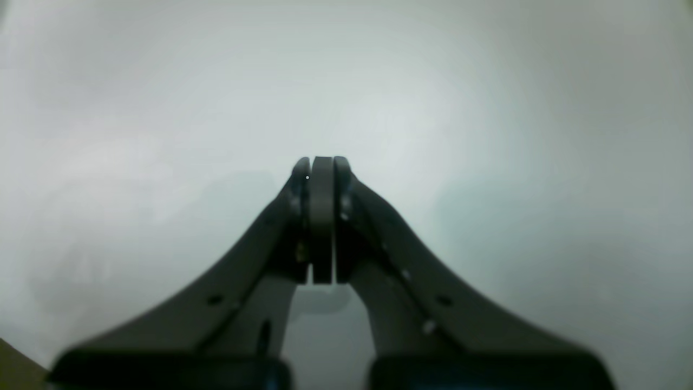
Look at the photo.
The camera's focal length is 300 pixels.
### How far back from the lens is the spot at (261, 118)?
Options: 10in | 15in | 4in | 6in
6in

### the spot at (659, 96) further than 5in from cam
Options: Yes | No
Yes

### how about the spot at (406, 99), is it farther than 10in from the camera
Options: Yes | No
No

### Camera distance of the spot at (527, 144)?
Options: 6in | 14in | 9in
6in

